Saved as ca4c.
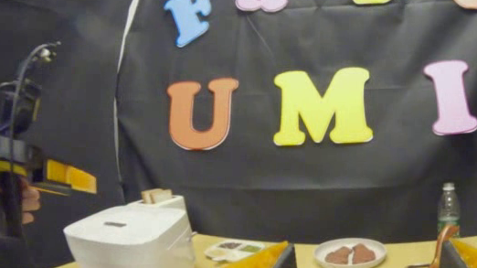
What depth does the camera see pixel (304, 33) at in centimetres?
105.1 cm
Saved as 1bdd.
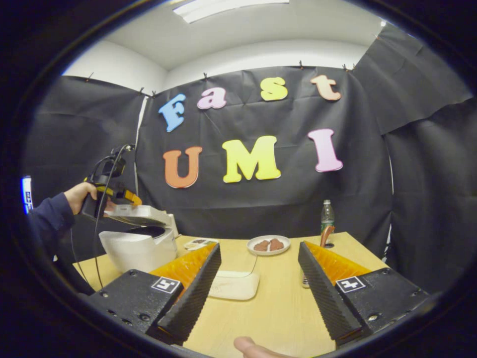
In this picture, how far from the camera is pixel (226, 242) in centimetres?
79.5 cm
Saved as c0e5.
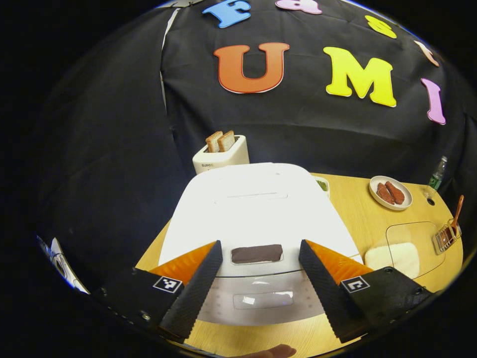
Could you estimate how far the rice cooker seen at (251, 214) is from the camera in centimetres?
19.3 cm
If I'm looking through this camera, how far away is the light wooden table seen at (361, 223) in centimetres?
32.2 cm
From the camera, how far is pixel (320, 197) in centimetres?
19.5 cm
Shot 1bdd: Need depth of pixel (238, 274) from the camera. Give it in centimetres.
45.3 cm
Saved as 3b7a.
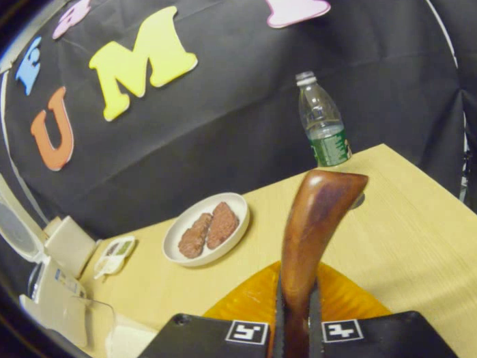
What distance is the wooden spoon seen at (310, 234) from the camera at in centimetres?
8.1 cm
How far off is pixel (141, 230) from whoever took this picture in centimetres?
62.4 cm
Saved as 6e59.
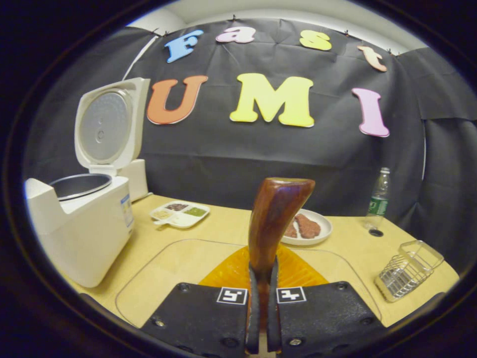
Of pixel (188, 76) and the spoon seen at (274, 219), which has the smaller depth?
The spoon seen at (274, 219)
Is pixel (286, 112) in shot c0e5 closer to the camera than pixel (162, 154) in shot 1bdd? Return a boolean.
True
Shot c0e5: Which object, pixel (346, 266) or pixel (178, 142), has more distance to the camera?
Pixel (178, 142)
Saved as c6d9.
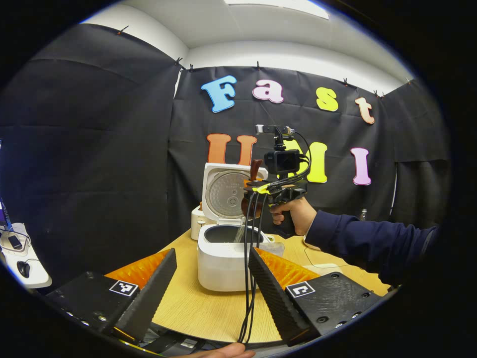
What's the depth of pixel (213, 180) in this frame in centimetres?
53.4 cm
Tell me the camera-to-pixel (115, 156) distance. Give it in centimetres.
58.6 cm
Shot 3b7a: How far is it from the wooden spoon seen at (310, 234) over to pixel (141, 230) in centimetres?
65.8 cm
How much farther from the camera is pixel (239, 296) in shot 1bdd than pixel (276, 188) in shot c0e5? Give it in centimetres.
10.2 cm
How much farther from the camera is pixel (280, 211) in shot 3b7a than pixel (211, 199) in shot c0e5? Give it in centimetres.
17.5 cm
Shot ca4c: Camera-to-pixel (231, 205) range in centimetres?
109.8 cm
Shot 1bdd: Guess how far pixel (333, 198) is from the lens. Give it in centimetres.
81.0 cm
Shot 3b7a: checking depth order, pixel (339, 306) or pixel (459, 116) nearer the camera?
Pixel (339, 306)
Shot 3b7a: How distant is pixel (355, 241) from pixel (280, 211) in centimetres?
17.2 cm
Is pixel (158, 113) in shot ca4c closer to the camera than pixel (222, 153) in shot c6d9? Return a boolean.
False
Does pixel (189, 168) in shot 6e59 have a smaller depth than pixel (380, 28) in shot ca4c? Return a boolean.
True
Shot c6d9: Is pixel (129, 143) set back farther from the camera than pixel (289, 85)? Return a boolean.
False
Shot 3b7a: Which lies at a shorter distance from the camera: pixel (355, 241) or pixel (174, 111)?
Pixel (355, 241)
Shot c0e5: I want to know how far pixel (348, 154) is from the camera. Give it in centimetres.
55.0 cm
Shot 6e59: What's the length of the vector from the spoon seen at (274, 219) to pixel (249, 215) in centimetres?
44.9 cm
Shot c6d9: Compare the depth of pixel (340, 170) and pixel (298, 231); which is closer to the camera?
Pixel (298, 231)
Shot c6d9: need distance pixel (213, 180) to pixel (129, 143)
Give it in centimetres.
52.7 cm
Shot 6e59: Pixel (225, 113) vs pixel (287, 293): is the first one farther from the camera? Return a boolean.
True
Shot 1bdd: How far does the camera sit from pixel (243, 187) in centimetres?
98.1 cm
